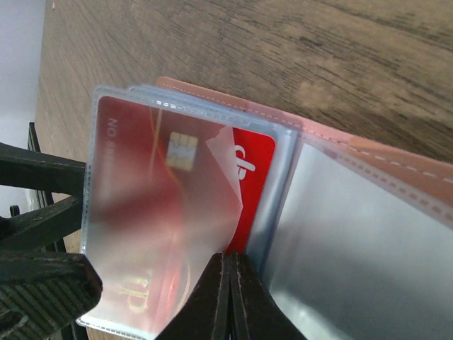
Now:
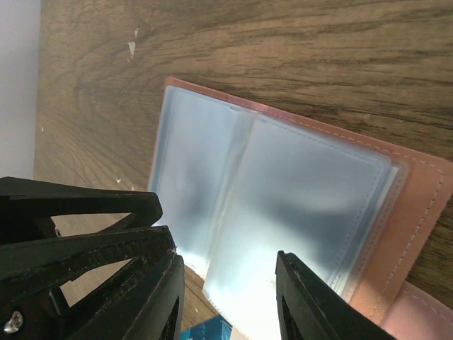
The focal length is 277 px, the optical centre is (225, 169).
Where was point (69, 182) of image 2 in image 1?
[78, 100]
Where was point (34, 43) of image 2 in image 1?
out of view
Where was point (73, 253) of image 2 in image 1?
moved
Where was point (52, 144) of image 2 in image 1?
[63, 34]
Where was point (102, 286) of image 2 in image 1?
moved
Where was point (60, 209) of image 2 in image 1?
moved
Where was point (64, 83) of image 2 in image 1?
out of view
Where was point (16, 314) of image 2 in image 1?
out of view
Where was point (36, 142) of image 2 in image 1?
[45, 21]
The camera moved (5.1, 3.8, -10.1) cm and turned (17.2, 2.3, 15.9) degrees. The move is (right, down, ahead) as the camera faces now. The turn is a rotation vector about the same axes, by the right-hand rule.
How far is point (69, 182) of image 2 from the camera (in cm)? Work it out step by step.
In image 1: (78, 100)
Lens distortion: small
With the camera's turn undone = (78, 100) rotated by (-17.2, -2.3, -15.9) degrees = (63, 228)
Disparity in y = 228 − 182 = 46 px
Pixels from centre = 228 − 169 = 59 px
Depth = (focal length × move down − pixels from centre × move ahead) ÷ disparity = (277 × 3.8 − 59 × (-10.1)) ÷ 46 = (1052.6 − (-595.9)) ÷ 46 = 1648.5 ÷ 46 = 35.8 cm
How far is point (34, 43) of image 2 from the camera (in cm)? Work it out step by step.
In image 1: out of view, so can't triangulate
Depth ≈ 49.3 cm
